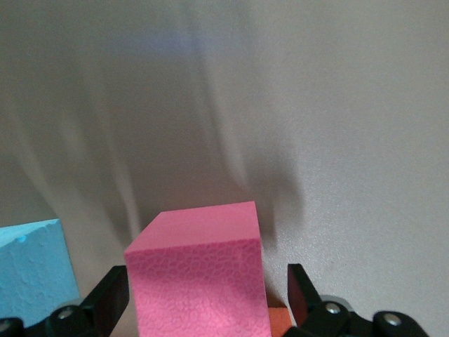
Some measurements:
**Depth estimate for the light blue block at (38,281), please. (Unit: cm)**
It's about 15.6 cm away.

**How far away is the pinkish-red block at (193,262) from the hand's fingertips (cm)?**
The fingertips are 4.9 cm from the pinkish-red block at (193,262).

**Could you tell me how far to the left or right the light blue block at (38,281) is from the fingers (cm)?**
About 9.8 cm left.

